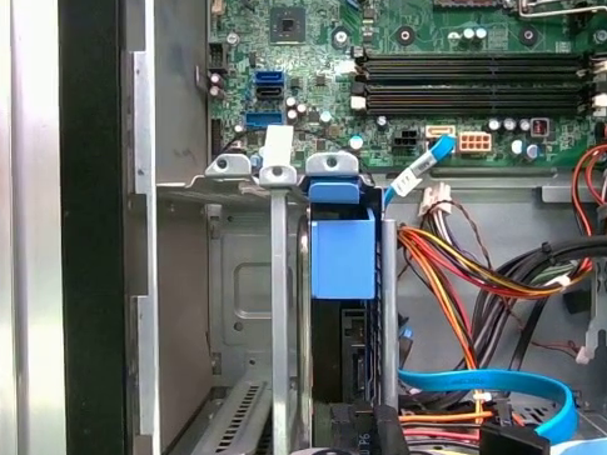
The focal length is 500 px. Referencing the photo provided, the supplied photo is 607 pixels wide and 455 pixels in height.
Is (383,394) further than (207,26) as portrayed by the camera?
No

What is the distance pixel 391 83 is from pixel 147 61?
6.94 inches

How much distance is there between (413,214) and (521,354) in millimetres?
112

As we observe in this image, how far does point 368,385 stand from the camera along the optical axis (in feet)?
0.561

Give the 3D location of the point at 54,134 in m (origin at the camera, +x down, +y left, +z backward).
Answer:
(-0.061, 0.164, -0.335)

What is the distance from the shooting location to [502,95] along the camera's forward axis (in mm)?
292

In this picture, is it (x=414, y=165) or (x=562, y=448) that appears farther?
(x=414, y=165)

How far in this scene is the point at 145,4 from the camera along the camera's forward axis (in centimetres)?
15.9

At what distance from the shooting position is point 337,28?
304mm

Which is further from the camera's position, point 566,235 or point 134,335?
point 566,235

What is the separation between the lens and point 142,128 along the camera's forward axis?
0.159 metres

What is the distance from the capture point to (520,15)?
0.292 meters

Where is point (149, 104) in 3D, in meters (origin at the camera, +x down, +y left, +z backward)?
(-0.039, 0.048, -0.159)

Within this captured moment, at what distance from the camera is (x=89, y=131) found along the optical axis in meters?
0.154

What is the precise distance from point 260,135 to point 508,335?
0.665 feet

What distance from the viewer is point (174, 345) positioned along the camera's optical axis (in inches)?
9.66

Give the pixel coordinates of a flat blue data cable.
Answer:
(494, 383)

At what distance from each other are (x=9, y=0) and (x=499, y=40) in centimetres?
31.7

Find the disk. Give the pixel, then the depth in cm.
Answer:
(342, 254), 16.4 cm
